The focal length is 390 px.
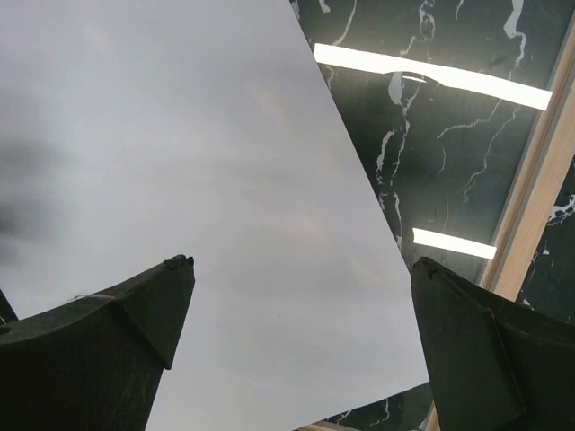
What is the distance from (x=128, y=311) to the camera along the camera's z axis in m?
0.100

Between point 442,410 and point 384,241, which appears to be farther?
point 384,241

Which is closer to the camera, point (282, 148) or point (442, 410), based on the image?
point (442, 410)

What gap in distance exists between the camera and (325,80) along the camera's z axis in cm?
24.2

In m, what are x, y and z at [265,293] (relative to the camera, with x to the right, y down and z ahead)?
(-0.016, 0.058, 0.294)

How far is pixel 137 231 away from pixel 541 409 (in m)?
0.286

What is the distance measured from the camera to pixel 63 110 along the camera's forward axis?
0.285 meters

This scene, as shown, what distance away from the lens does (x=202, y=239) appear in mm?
292

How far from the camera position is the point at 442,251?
0.844ft

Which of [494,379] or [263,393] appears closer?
[494,379]

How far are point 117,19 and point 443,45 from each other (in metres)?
0.205

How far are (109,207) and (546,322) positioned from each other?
291 millimetres

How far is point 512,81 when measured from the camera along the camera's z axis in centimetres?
21.9

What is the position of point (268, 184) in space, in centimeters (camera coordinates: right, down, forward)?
(-1.3, -2.1, 26.9)

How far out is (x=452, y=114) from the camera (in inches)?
9.12

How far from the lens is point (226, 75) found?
254 mm

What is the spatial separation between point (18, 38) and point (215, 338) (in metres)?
0.253
